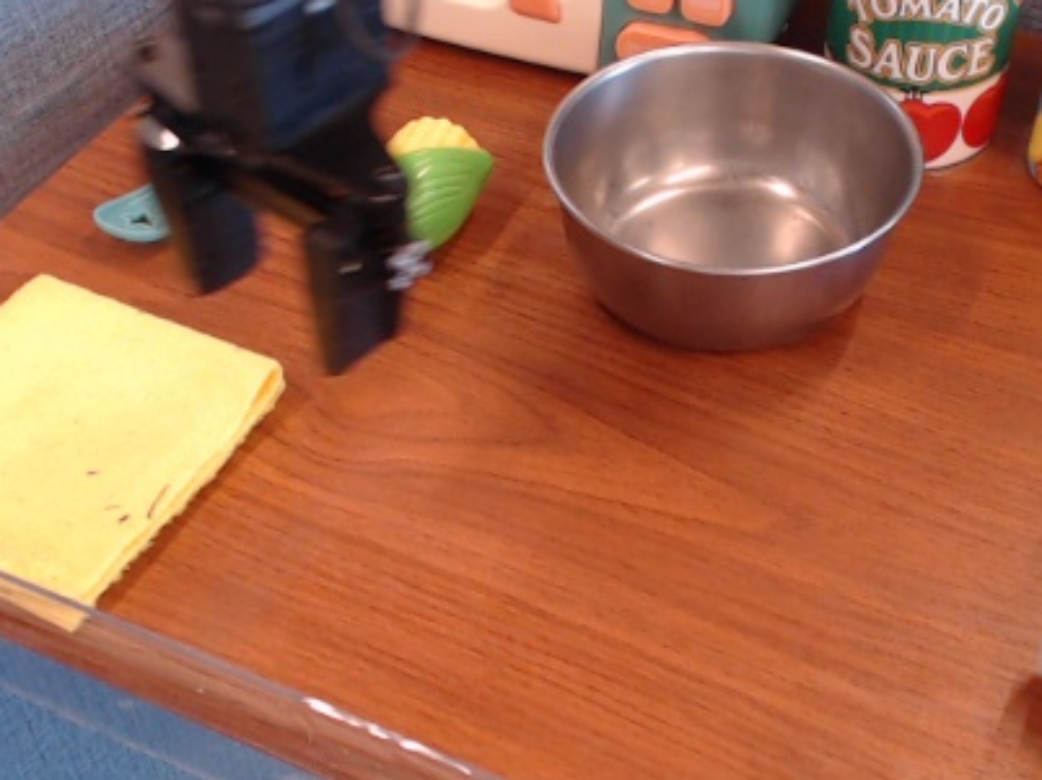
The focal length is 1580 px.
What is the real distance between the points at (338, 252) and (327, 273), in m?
0.009
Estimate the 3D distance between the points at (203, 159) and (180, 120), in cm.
1.2
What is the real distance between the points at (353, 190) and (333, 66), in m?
0.03
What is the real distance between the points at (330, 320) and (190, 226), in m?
0.06
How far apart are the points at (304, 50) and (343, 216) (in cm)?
4.2
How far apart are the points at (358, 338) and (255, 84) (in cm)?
7.9
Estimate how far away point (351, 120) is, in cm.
40.8
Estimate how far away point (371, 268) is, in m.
0.41
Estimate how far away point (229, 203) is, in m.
0.46
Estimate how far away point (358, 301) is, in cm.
42.8
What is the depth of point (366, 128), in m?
0.41
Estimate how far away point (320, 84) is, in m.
0.40
